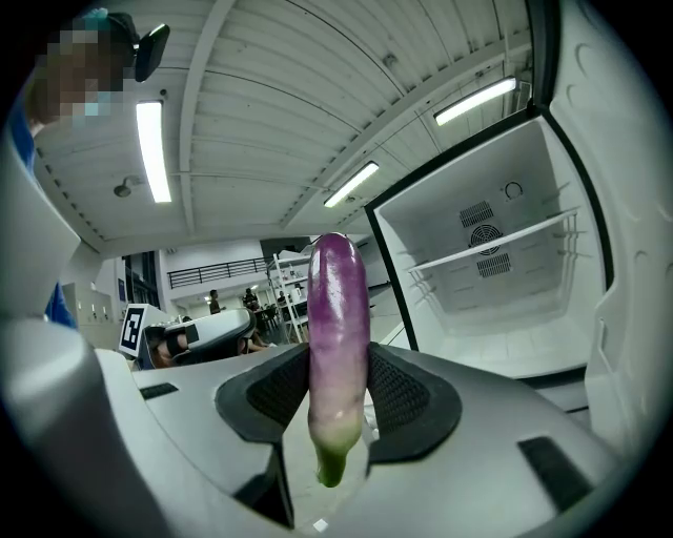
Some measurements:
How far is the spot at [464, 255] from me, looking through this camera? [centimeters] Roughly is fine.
26
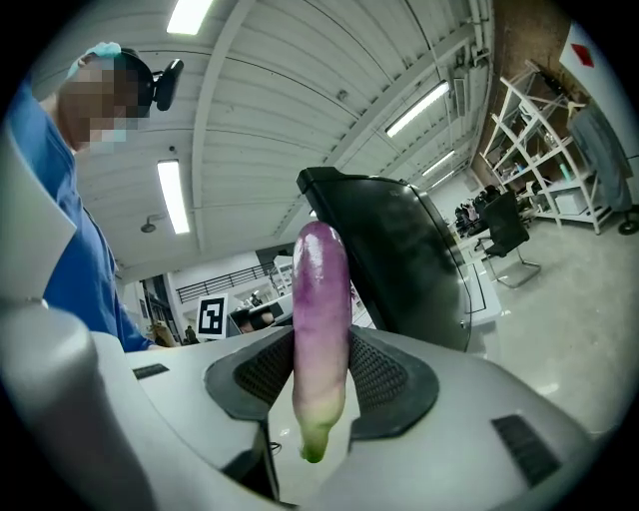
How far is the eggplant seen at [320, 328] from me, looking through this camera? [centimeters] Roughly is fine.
10
